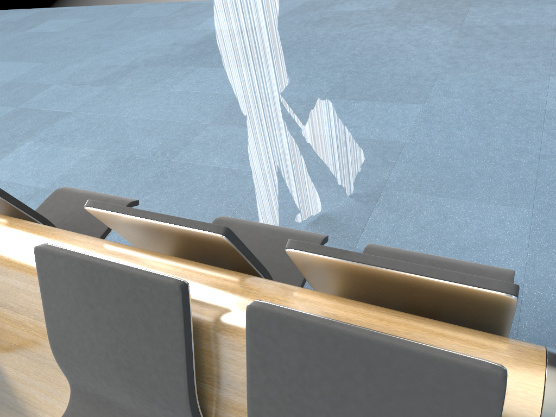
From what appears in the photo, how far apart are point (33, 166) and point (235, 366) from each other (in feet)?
9.99

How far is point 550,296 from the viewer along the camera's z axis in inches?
75.8

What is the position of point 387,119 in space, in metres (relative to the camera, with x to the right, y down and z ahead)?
(0.74, -0.60, 3.23)

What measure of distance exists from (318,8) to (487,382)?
17.1ft

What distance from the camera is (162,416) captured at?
1259 mm

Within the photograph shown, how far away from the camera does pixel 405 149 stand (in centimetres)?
292

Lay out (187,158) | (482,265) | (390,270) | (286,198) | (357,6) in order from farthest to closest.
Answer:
(357,6) > (187,158) > (286,198) > (482,265) > (390,270)

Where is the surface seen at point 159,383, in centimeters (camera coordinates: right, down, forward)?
(-29, 43, 118)

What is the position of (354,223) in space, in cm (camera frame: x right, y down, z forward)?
(39, 8, 247)

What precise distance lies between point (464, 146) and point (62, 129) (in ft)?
10.3

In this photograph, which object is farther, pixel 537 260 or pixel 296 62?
pixel 296 62

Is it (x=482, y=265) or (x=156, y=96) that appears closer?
(x=482, y=265)

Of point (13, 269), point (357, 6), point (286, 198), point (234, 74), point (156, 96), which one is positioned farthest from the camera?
point (357, 6)

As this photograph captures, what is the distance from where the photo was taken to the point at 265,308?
3.17 feet

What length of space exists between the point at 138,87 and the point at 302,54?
1.54 meters

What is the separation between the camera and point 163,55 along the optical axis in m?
5.03

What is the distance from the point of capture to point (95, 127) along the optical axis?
3.93 meters

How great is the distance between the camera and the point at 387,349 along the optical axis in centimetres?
86

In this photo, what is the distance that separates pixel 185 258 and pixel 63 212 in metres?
1.07

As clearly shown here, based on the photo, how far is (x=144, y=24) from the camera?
608cm

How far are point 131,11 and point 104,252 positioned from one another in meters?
6.27

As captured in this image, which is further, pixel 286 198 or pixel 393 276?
pixel 286 198

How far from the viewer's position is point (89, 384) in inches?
54.1
